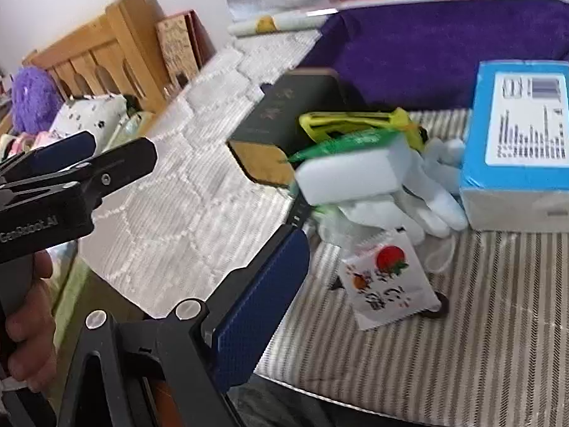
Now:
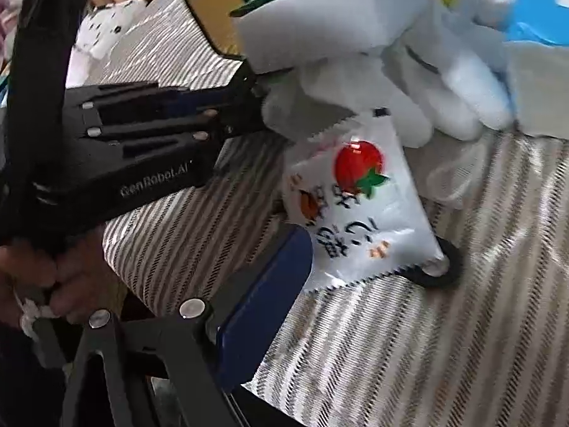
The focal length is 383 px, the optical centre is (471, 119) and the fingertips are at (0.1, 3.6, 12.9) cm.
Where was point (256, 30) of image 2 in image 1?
[312, 181]
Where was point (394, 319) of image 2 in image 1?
[415, 339]
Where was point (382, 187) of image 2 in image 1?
[405, 269]
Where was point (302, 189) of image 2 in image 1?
[355, 273]
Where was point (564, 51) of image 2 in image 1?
[490, 192]
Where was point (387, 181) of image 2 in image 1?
[408, 266]
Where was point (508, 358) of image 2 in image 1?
[479, 353]
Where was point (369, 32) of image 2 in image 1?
[386, 186]
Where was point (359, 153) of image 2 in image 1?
[390, 252]
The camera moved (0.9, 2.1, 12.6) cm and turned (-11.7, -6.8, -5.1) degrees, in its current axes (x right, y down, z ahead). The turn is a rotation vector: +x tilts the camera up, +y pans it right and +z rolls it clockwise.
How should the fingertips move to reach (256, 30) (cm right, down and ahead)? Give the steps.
Same point in image 1: (312, 181)
Lens distortion: too large to triangulate
Depth ≈ 15.1 cm
Right of the camera ≈ -9.8 cm
Down from the camera ≈ -4.0 cm
Offset = (right, down, depth) - fingertips = (-9.8, -4.0, 15.1) - (0.1, 3.6, 12.9) = (-9.9, -7.6, 2.2) cm
Between the fingers? no
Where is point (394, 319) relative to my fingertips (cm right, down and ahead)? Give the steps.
Same point in image 1: (415, 339)
Lens distortion: too large to triangulate
Depth ≈ 12.6 cm
Right of the camera ≈ -2.9 cm
Down from the camera ≈ 7.4 cm
Offset = (right, down, depth) - fingertips = (-2.9, 7.4, 12.6) - (0.1, 3.6, 12.9) = (-3.0, 3.8, -0.3) cm
Between the fingers? no
